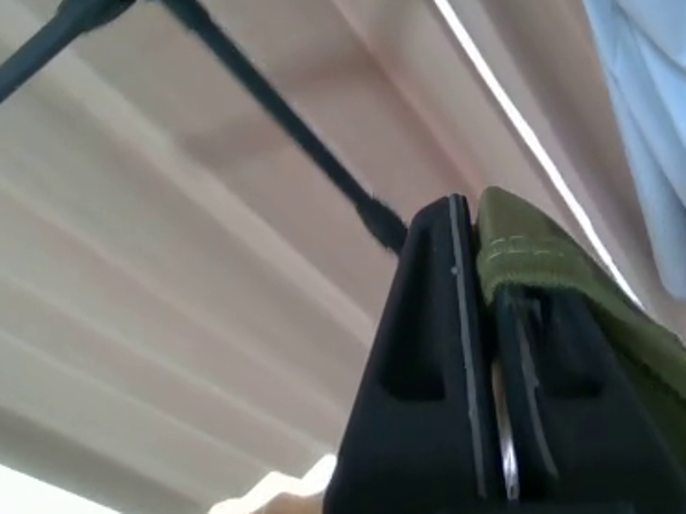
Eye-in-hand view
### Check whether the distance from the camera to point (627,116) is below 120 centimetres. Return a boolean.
True

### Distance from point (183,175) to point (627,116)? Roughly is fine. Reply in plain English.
The Euclidean distance from point (627,116) to point (183,175) measures 65 centimetres.

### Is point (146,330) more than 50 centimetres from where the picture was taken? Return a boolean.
True

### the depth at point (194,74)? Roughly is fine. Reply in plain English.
The distance between the lens and point (194,74) is 83 centimetres.

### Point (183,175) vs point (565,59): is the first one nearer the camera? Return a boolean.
False

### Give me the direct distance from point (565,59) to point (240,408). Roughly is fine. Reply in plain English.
Straight-line distance, point (565,59) to point (240,408): 104 centimetres.

